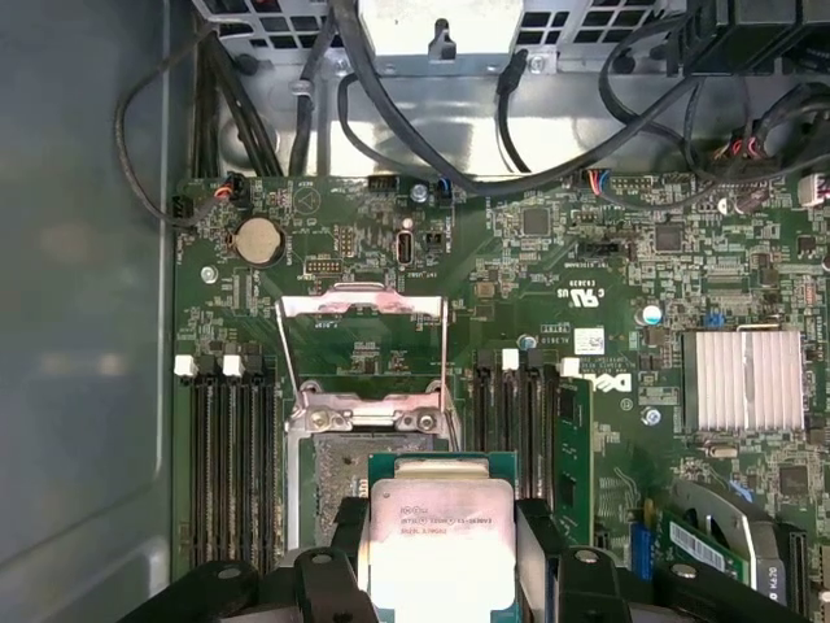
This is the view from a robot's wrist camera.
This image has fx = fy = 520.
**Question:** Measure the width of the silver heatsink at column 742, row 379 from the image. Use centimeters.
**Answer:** 4.8cm.

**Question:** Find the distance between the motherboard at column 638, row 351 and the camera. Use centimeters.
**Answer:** 22.4cm.

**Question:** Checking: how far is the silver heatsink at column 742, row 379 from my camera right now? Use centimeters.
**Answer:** 21.4cm.

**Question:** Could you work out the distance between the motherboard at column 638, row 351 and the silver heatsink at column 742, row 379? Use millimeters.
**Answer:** 42mm.

